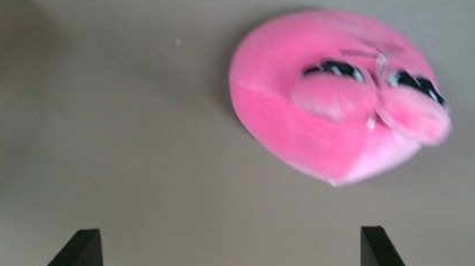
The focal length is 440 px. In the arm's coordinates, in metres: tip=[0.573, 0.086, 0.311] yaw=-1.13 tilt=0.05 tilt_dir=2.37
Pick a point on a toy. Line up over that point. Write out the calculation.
Toy: pixel (334, 92)
Spot straight below the gripper: (256, 113)
Error right in the image: about 0.055 m
Error up in the image: about 0.032 m
Image right, in the arm's axes = (cos(yaw), sin(yaw)) = (cos(-1.13), sin(-1.13)) = (0.427, -0.904)
Image up, in the arm's axes = (-sin(yaw), cos(yaw)) = (0.904, 0.427)
Move = error right * image right + error up * image up = 0.055 * (0.427, -0.904) + 0.032 * (0.904, 0.427) = (0.052, -0.036) m
Target = tip + move = (0.573, 0.086) + (0.052, -0.036) = (0.625, 0.050) m
Length of the move = sqrt(0.052^2 + (-0.036)^2) = 0.063 m
Lined up before moving (within 0.02 m)? 0.063 >= 0.02, so no
